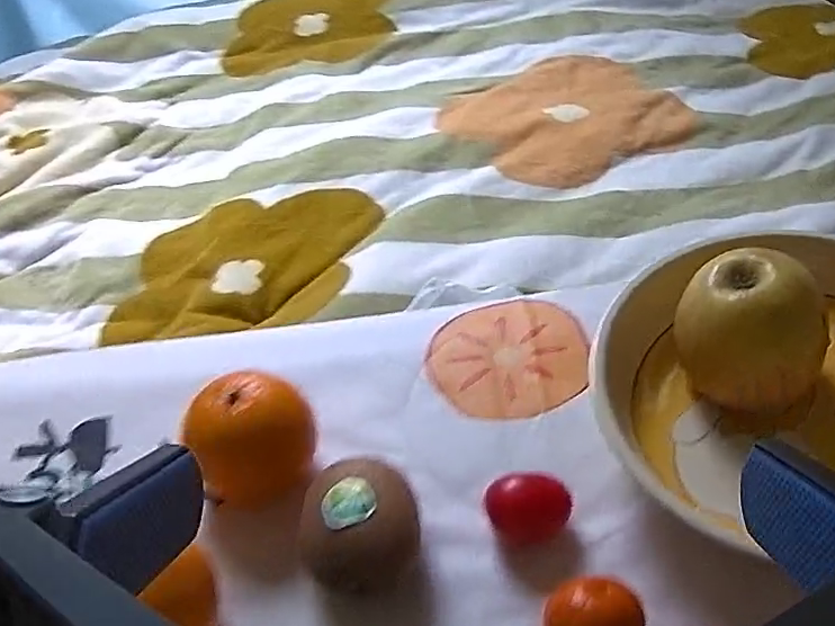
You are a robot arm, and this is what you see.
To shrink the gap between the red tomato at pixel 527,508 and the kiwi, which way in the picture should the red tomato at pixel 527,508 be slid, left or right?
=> Left
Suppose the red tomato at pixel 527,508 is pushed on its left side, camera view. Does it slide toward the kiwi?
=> No
